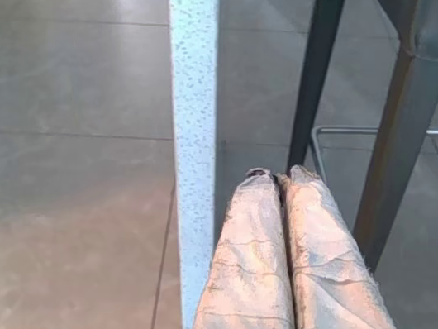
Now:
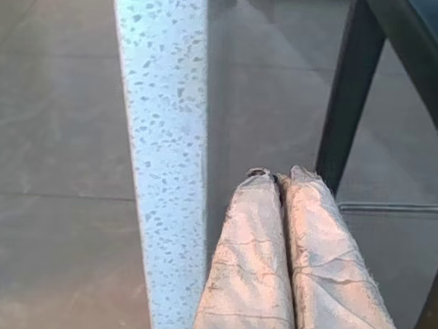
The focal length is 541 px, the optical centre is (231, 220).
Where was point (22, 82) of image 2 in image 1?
[34, 43]
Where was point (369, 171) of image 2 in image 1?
[349, 115]
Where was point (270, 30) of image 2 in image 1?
[260, 0]
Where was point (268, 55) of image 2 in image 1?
[258, 21]
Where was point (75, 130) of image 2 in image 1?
[85, 82]
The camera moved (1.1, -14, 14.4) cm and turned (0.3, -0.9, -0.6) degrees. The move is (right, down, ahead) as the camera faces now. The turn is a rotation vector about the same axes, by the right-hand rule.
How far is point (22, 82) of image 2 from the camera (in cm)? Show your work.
Same point in image 1: (34, 43)
Lens distortion: small
Corrected for the turn = (34, 43) rotated by (-0.3, 0.9, 0.6) degrees = (46, 45)
Parallax in y = 45 − 82 = -37 px
Pixels from centre = 45 − 220 = -175 px
Depth = (focal length × move down − pixels from centre × move ahead) ÷ parallax = (541 × (-14) − (-175) × 14.4) ÷ (-37) = (-7574 − (-2520)) ÷ (-37) = -5054 ÷ (-37) = 136.6 cm
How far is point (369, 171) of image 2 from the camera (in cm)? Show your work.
Same point in image 1: (349, 115)
Lens distortion: small
Corrected for the turn = (349, 115) rotated by (-0.3, 0.9, 0.6) degrees = (359, 119)
Parallax in y = 119 − 171 = -52 px
Pixels from centre = 119 − 220 = -101 px
Depth = (focal length × move down − pixels from centre × move ahead) ÷ parallax = (541 × (-14) − (-101) × 14.4) ÷ (-52) = (-7574 − (-1454.4)) ÷ (-52) = -6119.6 ÷ (-52) = 117.7 cm
